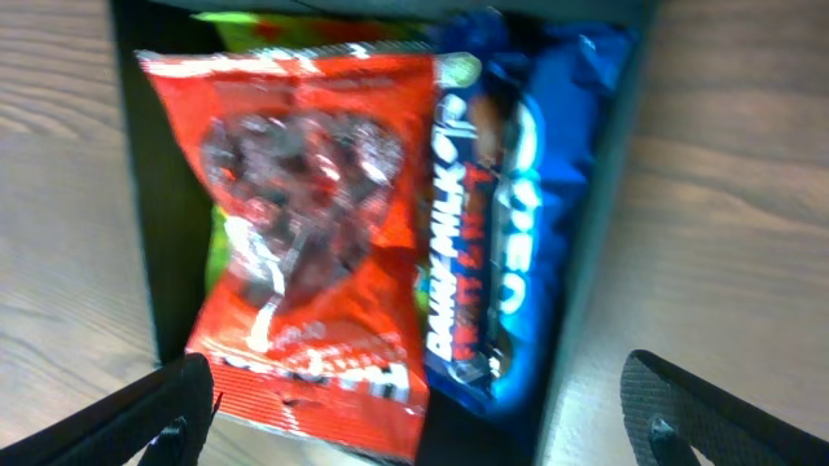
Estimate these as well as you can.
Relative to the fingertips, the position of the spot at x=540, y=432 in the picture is lower.
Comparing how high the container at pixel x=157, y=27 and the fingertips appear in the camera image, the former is higher.
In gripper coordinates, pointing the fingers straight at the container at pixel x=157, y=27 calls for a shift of 11.0 cm to the left and 7.6 cm up.
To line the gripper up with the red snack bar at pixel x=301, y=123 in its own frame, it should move 4.0 cm to the left and 4.4 cm up.
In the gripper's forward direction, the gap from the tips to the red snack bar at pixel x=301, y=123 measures 8.2 cm.
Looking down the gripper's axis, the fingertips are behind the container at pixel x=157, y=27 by 12.7 cm.
